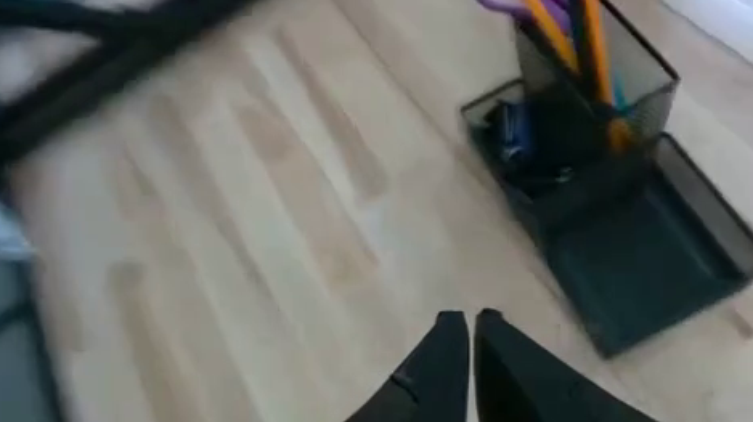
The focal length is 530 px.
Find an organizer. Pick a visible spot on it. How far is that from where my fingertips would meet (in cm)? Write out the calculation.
Where the fingertips would meet: pixel (479, 342), depth ≈ 10.9 cm
Organizer: pixel (651, 247), depth ≈ 35.5 cm
Ahead = object depth - fingertip depth = 35.5 - 10.9 = 24.6 cm
Right of the fingertips ≈ 14.1 cm
Down from the fingertips ≈ -2.2 cm
Total distance = √(ahead² + right² + down²) = √(24.6² + 14.1² + (-2.2)²) = 28.4 cm
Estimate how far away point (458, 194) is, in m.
0.402
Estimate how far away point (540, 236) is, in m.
0.352
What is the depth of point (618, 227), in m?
0.364
